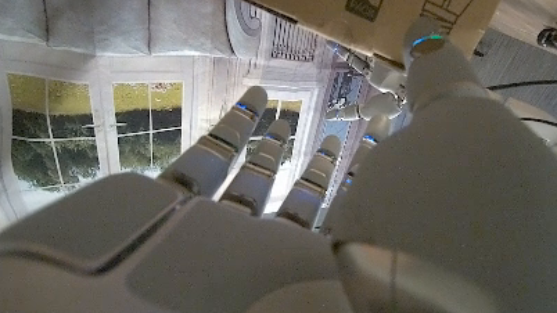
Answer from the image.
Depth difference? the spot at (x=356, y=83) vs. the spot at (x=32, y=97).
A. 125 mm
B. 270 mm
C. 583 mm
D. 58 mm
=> B. 270 mm
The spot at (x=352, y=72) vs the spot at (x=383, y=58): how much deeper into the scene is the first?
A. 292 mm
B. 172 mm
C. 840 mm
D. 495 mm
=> C. 840 mm
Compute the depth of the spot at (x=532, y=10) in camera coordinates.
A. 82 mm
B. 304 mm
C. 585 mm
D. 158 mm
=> B. 304 mm
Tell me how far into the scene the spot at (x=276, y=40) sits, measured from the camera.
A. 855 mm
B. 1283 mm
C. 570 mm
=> A. 855 mm
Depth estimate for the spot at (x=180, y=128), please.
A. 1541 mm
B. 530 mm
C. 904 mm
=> C. 904 mm
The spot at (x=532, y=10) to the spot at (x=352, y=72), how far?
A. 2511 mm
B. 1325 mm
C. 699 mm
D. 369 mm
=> C. 699 mm
